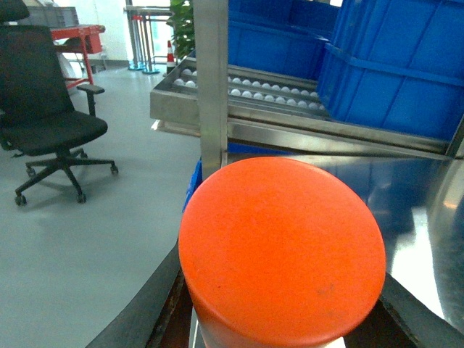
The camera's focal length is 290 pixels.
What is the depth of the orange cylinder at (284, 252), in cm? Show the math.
True size ≈ 4.6 cm
Opposite edges: (180, 252), (384, 252)
Size in the image = 384 - 180 = 204 px
Distance = focal length × true size / size in the image = 290 × 4.6 / 204 = 6.5 cm
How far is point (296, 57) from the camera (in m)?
1.14
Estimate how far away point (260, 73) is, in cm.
110.5
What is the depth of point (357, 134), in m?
0.74
